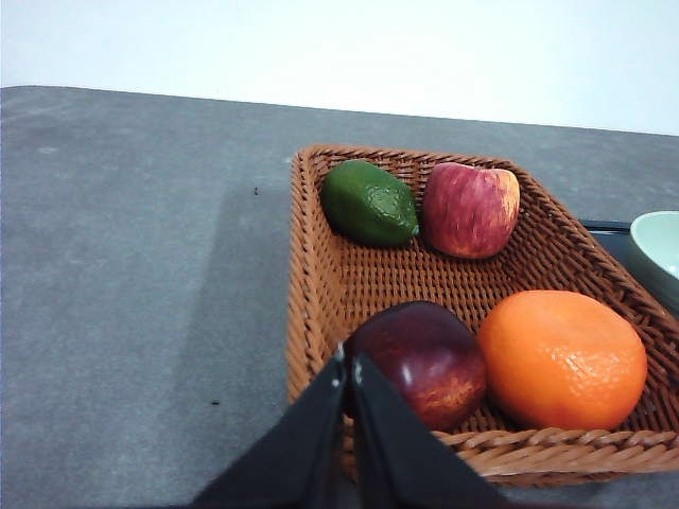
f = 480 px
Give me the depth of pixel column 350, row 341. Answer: 8.7 inches
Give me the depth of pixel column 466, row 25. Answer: 25.9 inches
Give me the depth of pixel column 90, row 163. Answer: 18.3 inches
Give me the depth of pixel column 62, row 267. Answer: 13.0 inches
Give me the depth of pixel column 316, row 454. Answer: 3.2 inches
